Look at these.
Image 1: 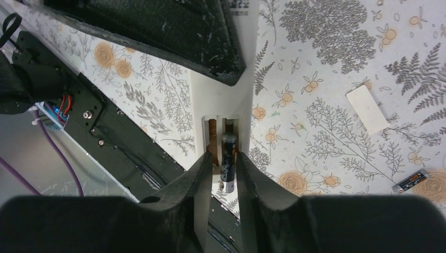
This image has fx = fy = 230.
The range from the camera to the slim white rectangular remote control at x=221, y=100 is 12 centimeters.
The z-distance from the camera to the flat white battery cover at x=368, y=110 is 28 centimeters.
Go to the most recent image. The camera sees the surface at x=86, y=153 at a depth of 43 centimeters.
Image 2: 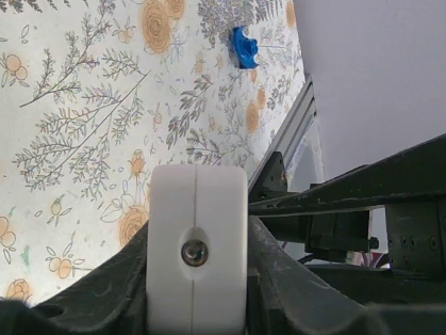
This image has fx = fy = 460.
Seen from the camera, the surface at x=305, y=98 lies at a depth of 77 centimeters.
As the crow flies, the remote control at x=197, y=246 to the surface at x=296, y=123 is 66 centimeters.
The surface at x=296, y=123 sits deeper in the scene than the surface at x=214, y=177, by 64 centimeters.
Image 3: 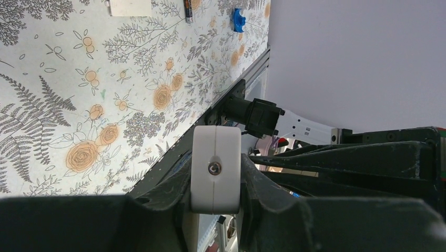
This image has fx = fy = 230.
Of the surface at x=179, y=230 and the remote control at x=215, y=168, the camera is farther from the remote control at x=215, y=168.
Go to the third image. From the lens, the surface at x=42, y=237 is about 3 centimeters away.
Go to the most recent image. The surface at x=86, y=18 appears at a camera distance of 23 centimeters.
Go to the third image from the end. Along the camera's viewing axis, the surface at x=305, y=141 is 31 centimeters out.
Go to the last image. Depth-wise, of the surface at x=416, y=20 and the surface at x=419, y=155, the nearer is the surface at x=419, y=155.
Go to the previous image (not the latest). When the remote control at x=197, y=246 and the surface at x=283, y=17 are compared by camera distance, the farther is the surface at x=283, y=17.
